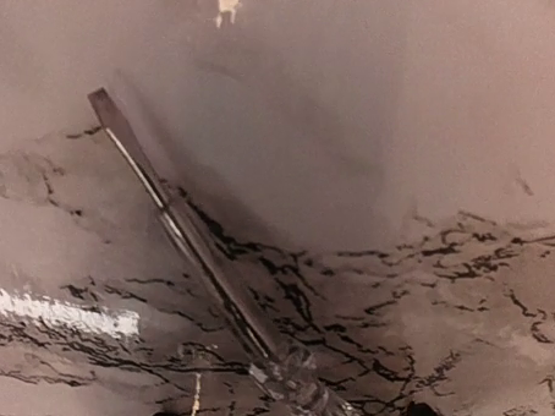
distance camera to the screwdriver near (232, 308) - 82 mm.
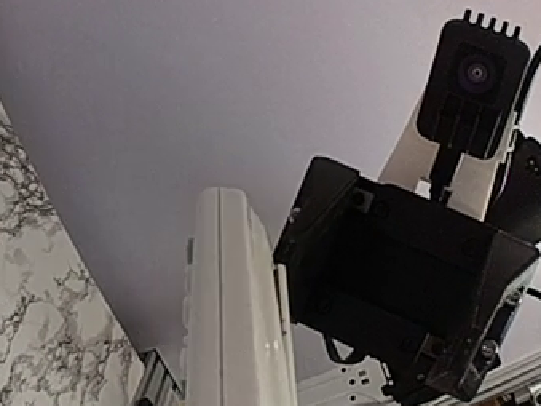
distance camera to pixel (32, 21) - 698 mm.
